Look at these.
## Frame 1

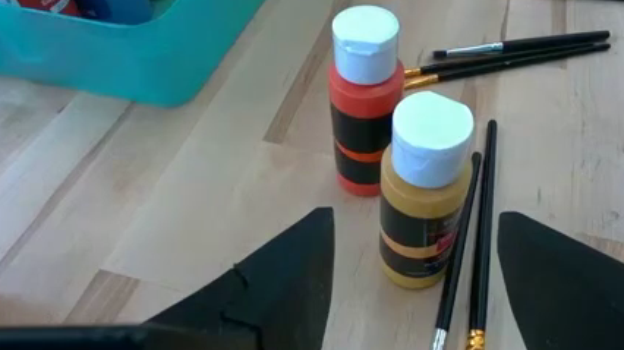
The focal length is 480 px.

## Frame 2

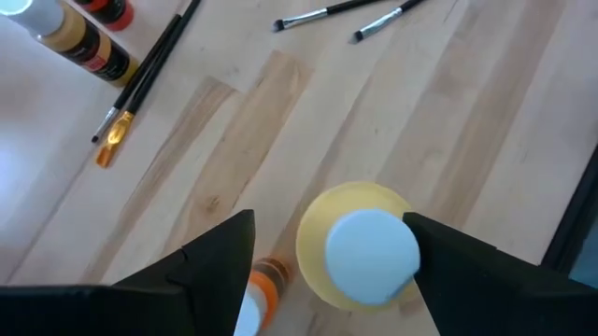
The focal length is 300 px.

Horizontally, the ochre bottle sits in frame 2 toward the left.
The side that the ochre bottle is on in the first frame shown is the right.
